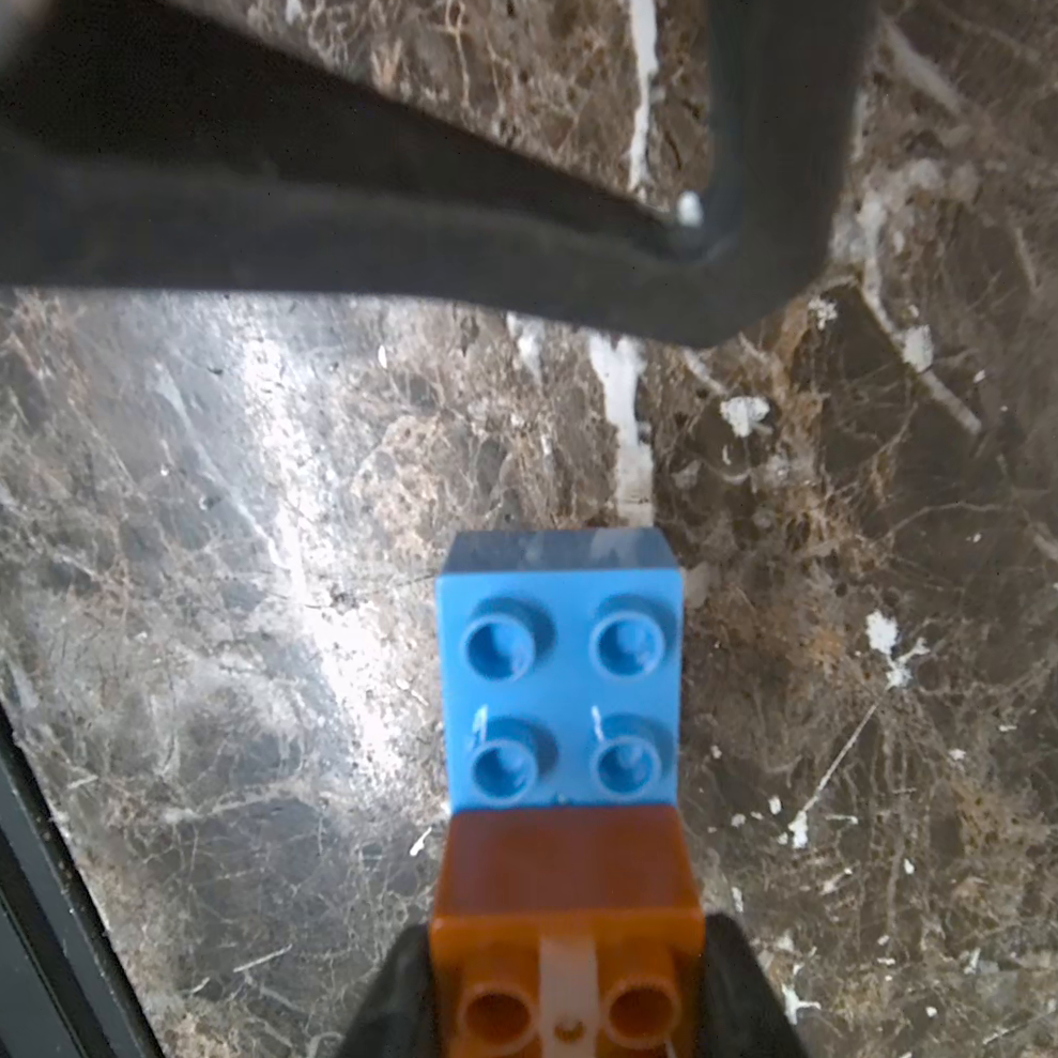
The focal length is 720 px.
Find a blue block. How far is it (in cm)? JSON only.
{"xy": [561, 611], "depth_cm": 9.1}
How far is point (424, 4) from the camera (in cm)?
13.7
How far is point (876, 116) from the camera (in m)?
0.14
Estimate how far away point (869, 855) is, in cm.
19.8
